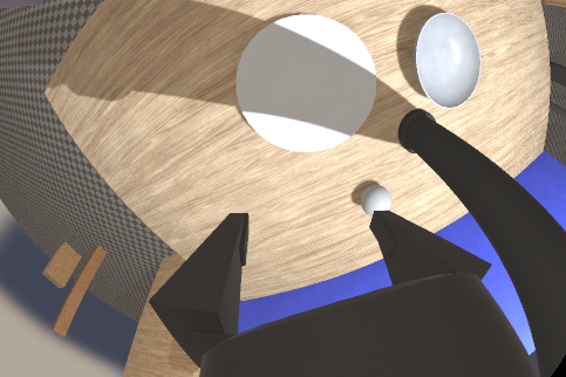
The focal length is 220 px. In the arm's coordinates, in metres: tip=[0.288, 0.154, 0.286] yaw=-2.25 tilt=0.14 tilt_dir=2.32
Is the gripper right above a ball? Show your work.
Ball: at (375, 199)
Where the gripper would land: (284, 96)
Error right in the image: about 0.186 m
Error up in the image: about -0.173 m
Image right, in the arm's axes = (cos(yaw), sin(yaw)) = (cos(-2.25), sin(-2.25)) = (-0.628, -0.778)
Image up, in the arm's axes = (-sin(yaw), cos(yaw)) = (0.778, -0.628)
Move = error right * image right + error up * image up = 0.186 * (-0.628, -0.778) + (-0.173) * (0.778, -0.628) = (-0.251, -0.036) m
Target = tip + move = (0.288, 0.154) + (-0.251, -0.036) = (0.037, 0.118) m
Distance to move = sqrt((-0.251)^2 + (-0.036)^2) = 0.254 m
Lined up (within 0.02 m)? 0.254 >= 0.02, so no
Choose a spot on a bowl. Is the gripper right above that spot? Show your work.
Bowl: at (447, 60)
Where the gripper would land: (284, 96)
Error right in the image: about 0.314 m
Error up in the image: about 0.114 m
Image right, in the arm's axes = (cos(yaw), sin(yaw)) = (cos(-2.25), sin(-2.25)) = (-0.628, -0.778)
Image up, in the arm's axes = (-sin(yaw), cos(yaw)) = (0.778, -0.628)
Move = error right * image right + error up * image up = 0.314 * (-0.628, -0.778) + 0.114 * (0.778, -0.628) = (-0.108, -0.316) m
Target = tip + move = (0.288, 0.154) + (-0.108, -0.316) = (0.180, -0.162) m
Distance to move = sqrt((-0.108)^2 + (-0.316)^2) = 0.334 m
Lined up (within 0.02 m)? 0.334 >= 0.02, so no
